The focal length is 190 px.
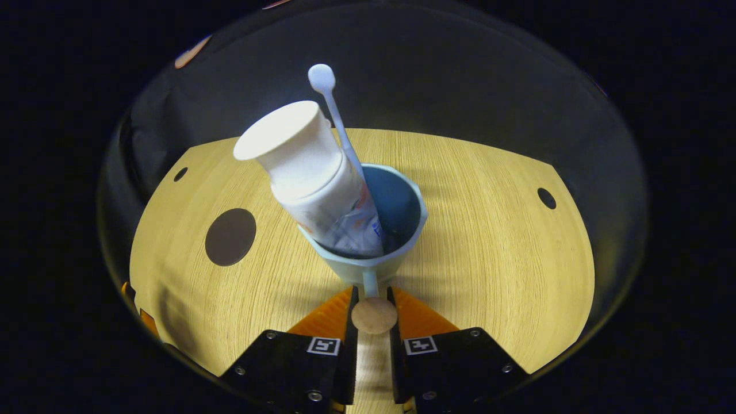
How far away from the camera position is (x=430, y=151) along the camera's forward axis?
0.285 meters

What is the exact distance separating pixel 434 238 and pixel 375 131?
24.4cm

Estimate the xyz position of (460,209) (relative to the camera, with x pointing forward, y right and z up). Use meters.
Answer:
(0.218, 0.115, 0.005)

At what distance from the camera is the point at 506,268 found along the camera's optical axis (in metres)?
0.171

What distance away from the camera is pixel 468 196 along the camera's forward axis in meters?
0.231

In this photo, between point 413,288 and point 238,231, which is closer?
point 413,288

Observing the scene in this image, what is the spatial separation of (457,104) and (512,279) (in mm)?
309

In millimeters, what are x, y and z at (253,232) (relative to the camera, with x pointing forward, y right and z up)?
(190, -143, -27)

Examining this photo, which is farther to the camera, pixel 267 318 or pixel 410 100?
pixel 410 100

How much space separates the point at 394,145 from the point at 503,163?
0.223 m

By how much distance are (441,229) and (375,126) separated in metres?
0.247

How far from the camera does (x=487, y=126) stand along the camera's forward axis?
259mm

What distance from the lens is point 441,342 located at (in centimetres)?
6.1

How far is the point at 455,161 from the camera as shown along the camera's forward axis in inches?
10.80

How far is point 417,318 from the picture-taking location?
9.4 centimetres

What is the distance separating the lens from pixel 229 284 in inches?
5.89

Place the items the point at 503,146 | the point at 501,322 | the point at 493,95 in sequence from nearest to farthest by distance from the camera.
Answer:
1. the point at 501,322
2. the point at 493,95
3. the point at 503,146

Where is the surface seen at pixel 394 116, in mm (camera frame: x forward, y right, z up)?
(285, 42, 194)

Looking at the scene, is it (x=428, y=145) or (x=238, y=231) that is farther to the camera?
(x=428, y=145)

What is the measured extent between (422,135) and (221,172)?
15.43 inches

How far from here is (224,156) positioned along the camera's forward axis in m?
0.281

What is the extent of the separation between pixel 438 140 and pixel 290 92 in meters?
0.293

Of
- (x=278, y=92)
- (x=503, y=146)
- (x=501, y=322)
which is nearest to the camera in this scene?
(x=501, y=322)
